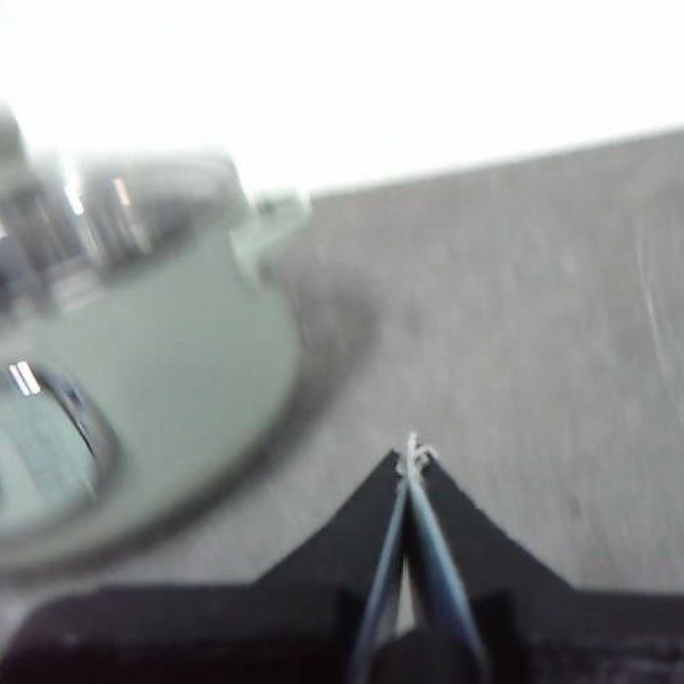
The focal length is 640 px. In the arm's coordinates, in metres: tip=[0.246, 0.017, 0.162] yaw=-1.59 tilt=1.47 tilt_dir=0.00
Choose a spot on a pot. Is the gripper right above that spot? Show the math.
Pot: pixel (106, 386)
Where the gripper would land: below the picture
Error right in the picture ≈ -0.139 m
Error up in the picture ≈ 0.129 m
Picture right, in the arm's axes = (cos(yaw), sin(yaw)) = (cos(-1.59), sin(-1.59)) = (-0.019, -1.000)
Picture up, in the arm's axes = (-sin(yaw), cos(yaw)) = (1.000, -0.019)
Move = error right × picture right + error up × picture up = -0.139 × (-0.019, -1.000) + 0.129 × (1.000, -0.019) = (0.132, 0.137) m
New position = tip + move = (0.246, 0.017) + (0.132, 0.137) = (0.378, 0.154) m
Length of the move = √(0.132² + 0.137²) = 0.190 m
Lined up (within 0.02 m)? 0.190 ≥ 0.02, so no
